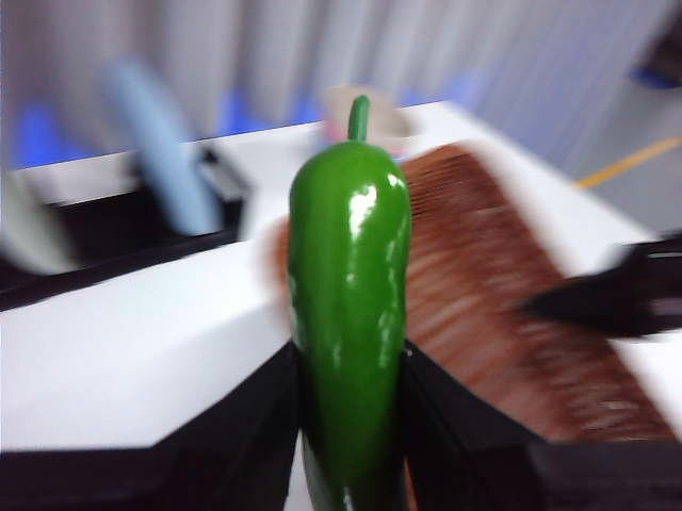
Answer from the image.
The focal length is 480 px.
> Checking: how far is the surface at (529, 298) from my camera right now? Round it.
0.34m
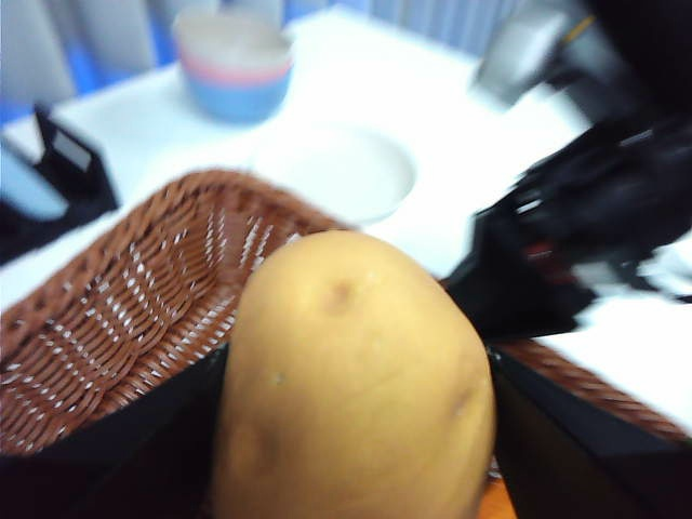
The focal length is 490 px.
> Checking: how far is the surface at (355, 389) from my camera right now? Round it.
0.09m
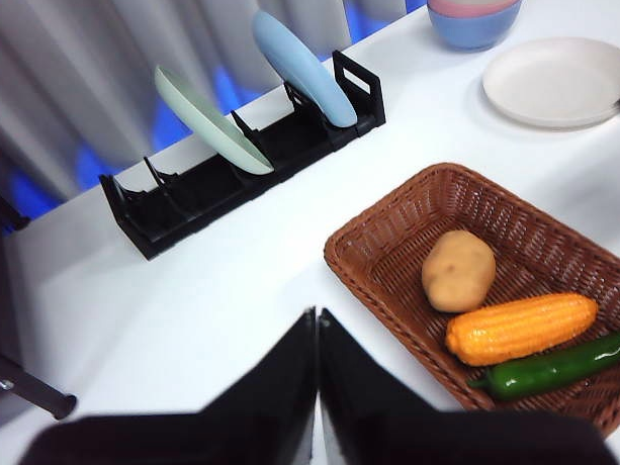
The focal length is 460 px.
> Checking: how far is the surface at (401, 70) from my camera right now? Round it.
0.77m
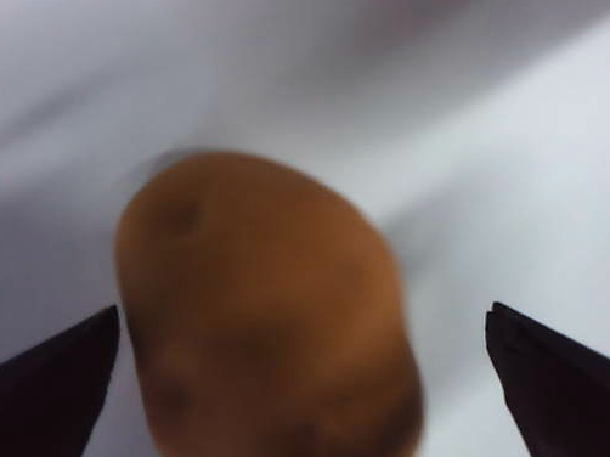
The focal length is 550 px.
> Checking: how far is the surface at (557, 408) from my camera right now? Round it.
0.08m
